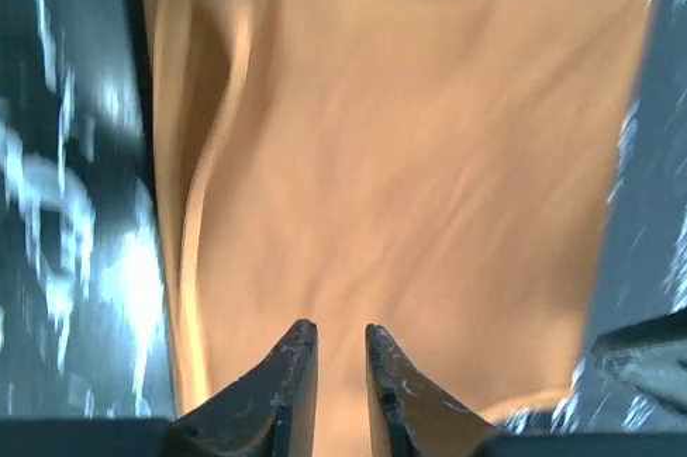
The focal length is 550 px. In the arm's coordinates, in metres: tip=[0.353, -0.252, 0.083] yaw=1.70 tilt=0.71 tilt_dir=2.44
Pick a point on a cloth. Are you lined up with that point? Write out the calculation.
Cloth: pixel (387, 123)
Going straight down, the gripper lands at: (239, 245)
Gap right in the image ~ 0.066 m
Gap up in the image ~ 0.040 m
Image right, in the arm's axes = (cos(yaw), sin(yaw)) = (cos(1.70), sin(1.70)) = (-0.129, 0.992)
Image up, in the arm's axes = (-sin(yaw), cos(yaw)) = (-0.992, -0.129)
Move = gap right * image right + gap up * image up = 0.066 * (-0.129, 0.992) + 0.040 * (-0.992, -0.129) = (-0.048, 0.060) m
New position = tip + move = (0.353, -0.252) + (-0.048, 0.060) = (0.305, -0.192) m
Distance to move = sqrt((-0.048)**2 + 0.060**2) = 0.077 m
Lined up (within 0.02 m)? 0.077 >= 0.02, so no
